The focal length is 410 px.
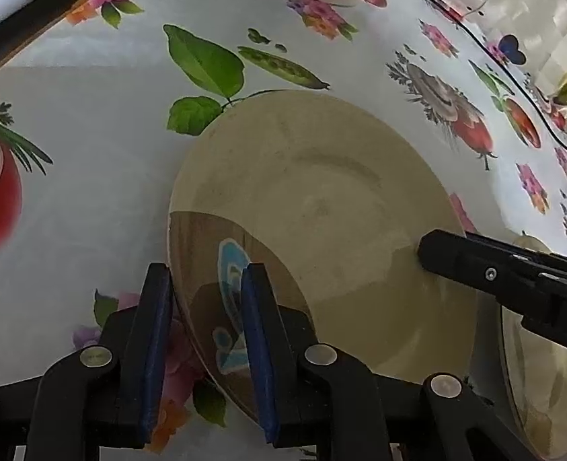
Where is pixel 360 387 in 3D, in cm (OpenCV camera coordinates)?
(1.5, 3.0, 7.5)

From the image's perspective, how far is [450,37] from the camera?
0.41 metres

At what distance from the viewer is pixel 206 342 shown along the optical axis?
0.12 m

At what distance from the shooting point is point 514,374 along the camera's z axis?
0.19 meters

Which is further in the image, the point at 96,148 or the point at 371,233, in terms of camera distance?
the point at 371,233

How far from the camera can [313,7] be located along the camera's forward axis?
270 millimetres

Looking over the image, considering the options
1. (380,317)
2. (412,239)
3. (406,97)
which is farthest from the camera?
(406,97)

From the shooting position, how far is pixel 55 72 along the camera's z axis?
0.14 metres

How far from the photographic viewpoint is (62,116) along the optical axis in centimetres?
13.8

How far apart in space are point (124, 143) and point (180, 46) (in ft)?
0.23

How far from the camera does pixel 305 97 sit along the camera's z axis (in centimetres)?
18.2

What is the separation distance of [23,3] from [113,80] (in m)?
0.09

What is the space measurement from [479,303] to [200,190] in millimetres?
175

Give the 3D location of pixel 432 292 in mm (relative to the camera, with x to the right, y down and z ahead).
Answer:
(69, 30, 183)

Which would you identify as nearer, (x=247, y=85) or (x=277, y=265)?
(x=277, y=265)

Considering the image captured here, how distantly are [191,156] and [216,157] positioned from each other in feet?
0.04

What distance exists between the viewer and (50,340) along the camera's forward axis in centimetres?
10.9

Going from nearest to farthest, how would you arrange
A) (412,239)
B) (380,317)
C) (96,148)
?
(96,148), (380,317), (412,239)

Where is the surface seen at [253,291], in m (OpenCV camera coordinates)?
(-0.007, 0.016, 0.106)

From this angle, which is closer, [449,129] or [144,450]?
[144,450]

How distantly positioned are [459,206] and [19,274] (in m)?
0.24

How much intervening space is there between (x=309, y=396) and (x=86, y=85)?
145mm

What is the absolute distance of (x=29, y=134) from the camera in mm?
129
